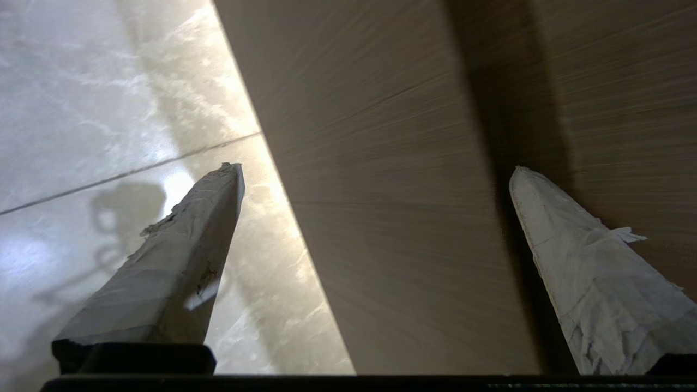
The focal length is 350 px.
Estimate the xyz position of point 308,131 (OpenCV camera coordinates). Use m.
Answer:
(-0.026, -0.042, 0.233)

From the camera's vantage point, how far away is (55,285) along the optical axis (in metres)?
0.429

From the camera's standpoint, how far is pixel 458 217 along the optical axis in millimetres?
154

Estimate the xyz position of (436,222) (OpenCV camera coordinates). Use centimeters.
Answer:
(4.1, 1.2, 16.5)

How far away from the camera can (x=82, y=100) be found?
0.445m

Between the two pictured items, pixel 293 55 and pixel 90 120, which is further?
pixel 90 120

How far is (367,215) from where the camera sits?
0.691 ft

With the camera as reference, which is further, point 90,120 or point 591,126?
point 90,120

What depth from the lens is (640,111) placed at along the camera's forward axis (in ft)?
0.307

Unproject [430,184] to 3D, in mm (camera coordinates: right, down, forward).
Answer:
(38, -6, 161)

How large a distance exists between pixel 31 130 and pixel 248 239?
0.294 metres

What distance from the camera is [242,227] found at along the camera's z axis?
53.5 cm

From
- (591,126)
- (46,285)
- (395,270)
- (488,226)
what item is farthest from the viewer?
(46,285)

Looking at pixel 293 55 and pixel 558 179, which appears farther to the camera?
pixel 293 55

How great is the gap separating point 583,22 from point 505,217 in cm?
6.7

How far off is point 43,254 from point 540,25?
547 mm

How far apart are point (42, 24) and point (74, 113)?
110 mm

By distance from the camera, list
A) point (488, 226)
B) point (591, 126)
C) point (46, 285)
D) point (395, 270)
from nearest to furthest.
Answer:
point (591, 126) < point (488, 226) < point (395, 270) < point (46, 285)

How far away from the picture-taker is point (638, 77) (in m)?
0.091

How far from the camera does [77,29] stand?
1.458 feet

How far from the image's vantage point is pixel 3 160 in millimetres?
411

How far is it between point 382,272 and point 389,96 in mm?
117

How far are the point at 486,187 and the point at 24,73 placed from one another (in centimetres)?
54.3
